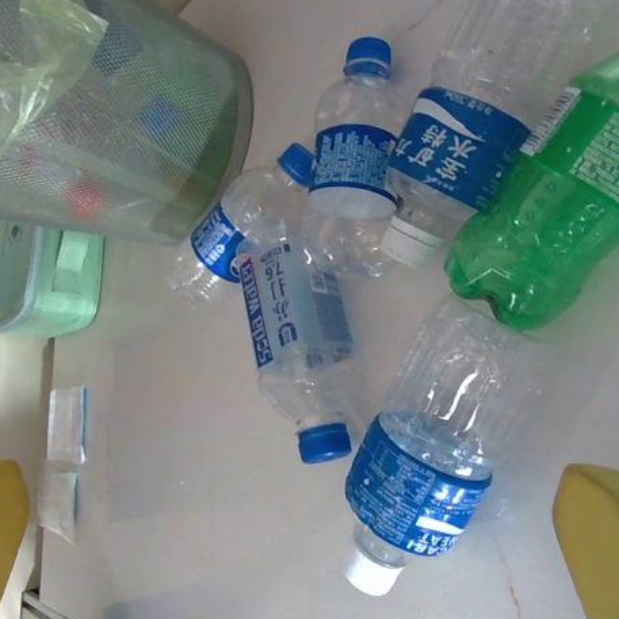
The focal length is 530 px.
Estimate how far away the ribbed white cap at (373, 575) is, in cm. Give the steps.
Actual size ≈ 2.5 cm
Edges: (346, 563), (392, 584)
Size in the image = √((392 - 346)² + (584 - 563)²) = 51 px
Distance from the camera = focal length × actual size / size in the image = 530 × 2.5 / 51 = 26.0 cm
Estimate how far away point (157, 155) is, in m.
0.44
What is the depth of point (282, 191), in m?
0.40
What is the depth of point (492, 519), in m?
0.28
